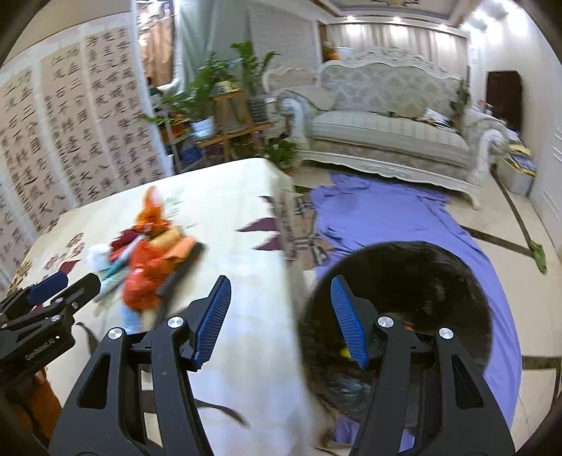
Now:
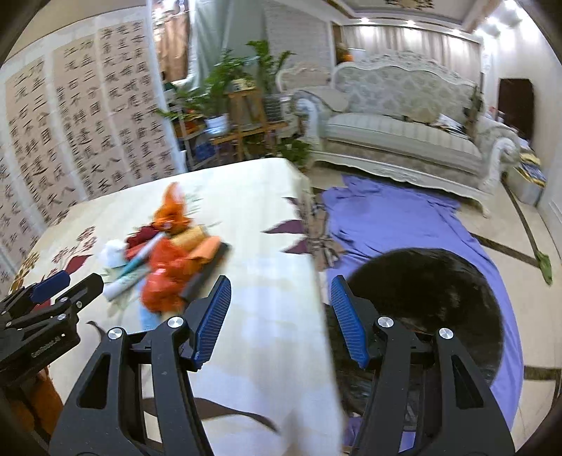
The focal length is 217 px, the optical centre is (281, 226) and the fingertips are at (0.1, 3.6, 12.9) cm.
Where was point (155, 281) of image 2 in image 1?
[134, 281]
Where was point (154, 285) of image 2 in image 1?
[133, 284]
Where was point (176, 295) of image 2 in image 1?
[153, 293]
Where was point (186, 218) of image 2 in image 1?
[165, 220]
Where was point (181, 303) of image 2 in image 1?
[158, 301]
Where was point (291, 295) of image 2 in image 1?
[259, 291]
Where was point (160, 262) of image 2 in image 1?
[139, 263]
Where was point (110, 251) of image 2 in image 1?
[96, 255]
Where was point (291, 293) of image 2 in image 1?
[260, 288]
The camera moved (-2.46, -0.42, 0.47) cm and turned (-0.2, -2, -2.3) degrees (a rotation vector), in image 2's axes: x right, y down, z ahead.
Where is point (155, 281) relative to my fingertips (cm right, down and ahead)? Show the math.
Same point in image 1: (134, 281)
Lens distortion: too large to triangulate
Depth by eye ≈ 18.0 cm
Right of the camera ≈ -12.3 cm
Down from the camera ≈ 5.4 cm
Offset = (right, down, depth) - fingertips = (-12.3, 5.4, 18.0) - (0.1, 3.6, 12.9) = (-12.4, 1.8, 5.1) cm
If I closed now, would that point be between the fingertips? no
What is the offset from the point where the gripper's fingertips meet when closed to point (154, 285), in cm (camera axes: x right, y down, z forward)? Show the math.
Same point in image 1: (133, 284)
Lens distortion: too large to triangulate
Depth by eye ≈ 17.8 cm
Right of the camera ≈ -12.2 cm
Down from the camera ≈ 5.7 cm
Offset = (right, down, depth) - fingertips = (-12.2, 5.7, 17.8) - (0.1, 3.6, 12.9) = (-12.3, 2.1, 4.9) cm
If I closed now, would that point be between the fingertips? no
